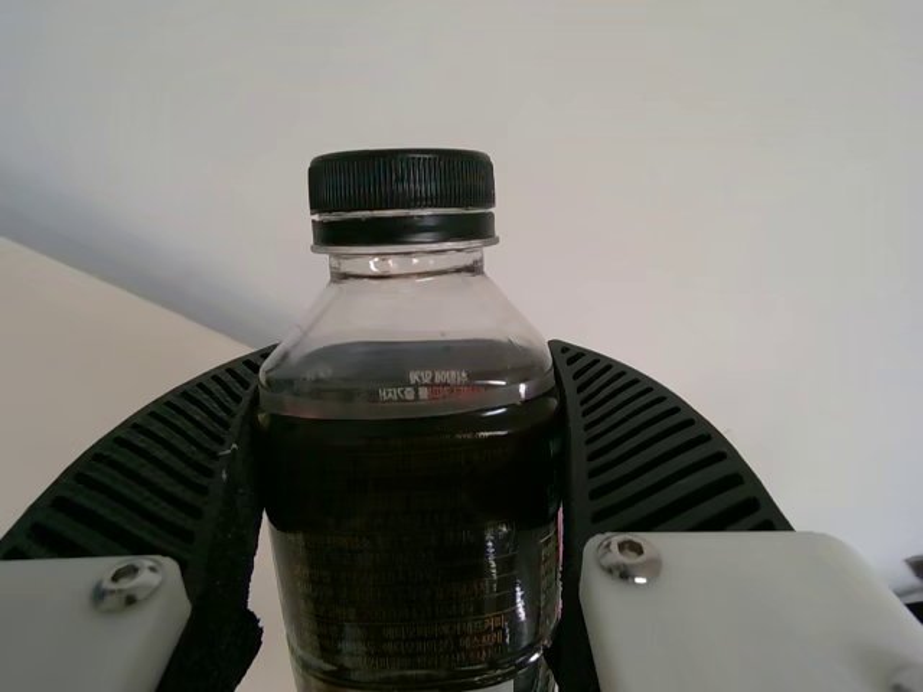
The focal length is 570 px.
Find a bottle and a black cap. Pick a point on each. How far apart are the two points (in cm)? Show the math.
Bottle: at (408, 426), depth: about 9.0 cm
Black cap: at (372, 179), depth: about 9.7 cm
Offset across the image: about 4.2 cm
Depth offset = 9.7 - 9.0 = 0.7 cm
Distance = sqrt(offset across the image^2 + depth offset^2) = sqrt(4.2^2 + 0.7^2) = 4.3 cm
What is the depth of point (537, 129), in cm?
54.0
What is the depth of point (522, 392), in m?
0.10
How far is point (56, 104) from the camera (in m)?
0.45
